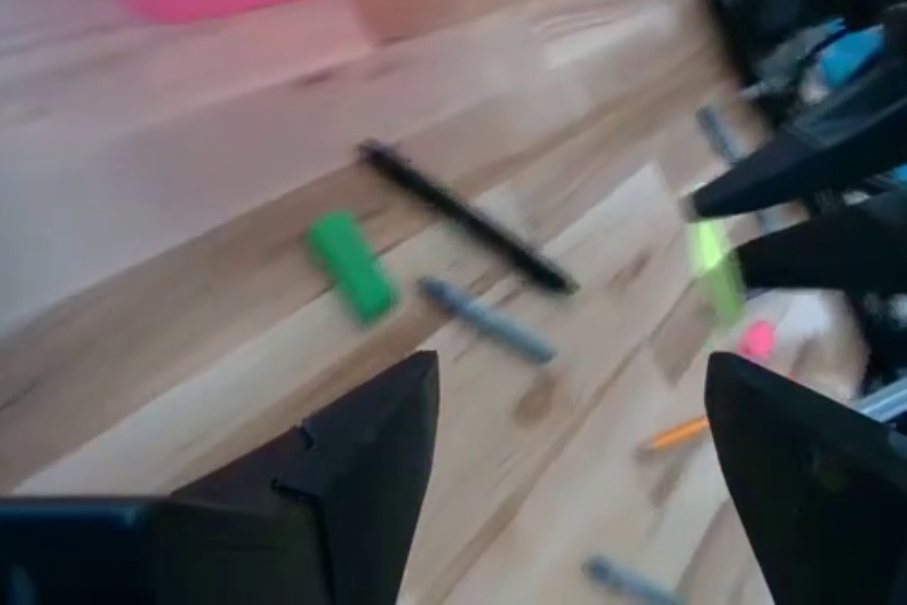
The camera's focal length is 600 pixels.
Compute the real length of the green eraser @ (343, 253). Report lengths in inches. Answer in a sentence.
Lengthwise, the green eraser @ (343, 253) comes in at around 2.0 inches.
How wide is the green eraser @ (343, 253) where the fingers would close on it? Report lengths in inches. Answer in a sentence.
The real-world width of the green eraser @ (343, 253) is close to 0.8 inches.
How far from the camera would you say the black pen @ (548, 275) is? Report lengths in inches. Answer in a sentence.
Relative to the camera, the black pen @ (548, 275) sits at a depth of 13.3 inches.
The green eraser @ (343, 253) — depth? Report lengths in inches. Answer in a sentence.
From the lens, the green eraser @ (343, 253) is about 10.3 inches away.
